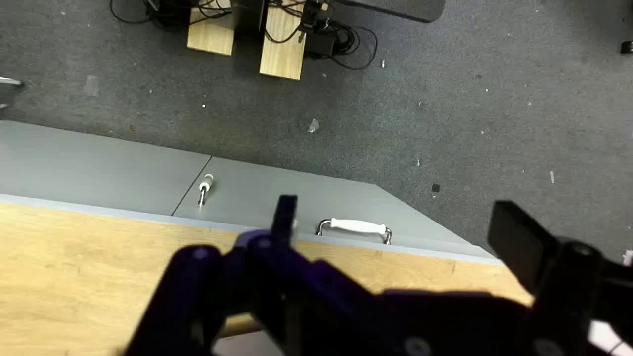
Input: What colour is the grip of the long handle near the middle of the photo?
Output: White
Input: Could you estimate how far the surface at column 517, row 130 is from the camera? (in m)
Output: 1.43 m
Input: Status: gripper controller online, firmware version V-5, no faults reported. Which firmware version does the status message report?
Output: The status message reports firmware version V-5.
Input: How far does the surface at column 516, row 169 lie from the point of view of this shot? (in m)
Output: 1.46 m
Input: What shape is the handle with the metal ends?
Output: It is a long bar with curved ends, like a shallow arch.
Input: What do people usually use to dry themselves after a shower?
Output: A towel
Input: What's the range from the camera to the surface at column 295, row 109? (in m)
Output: 1.28 m
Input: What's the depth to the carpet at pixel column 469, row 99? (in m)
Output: 1.37 m
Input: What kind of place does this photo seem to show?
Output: It shows an indoor space with a wooden counter above a dark grey floor scattered with small bits of debris.
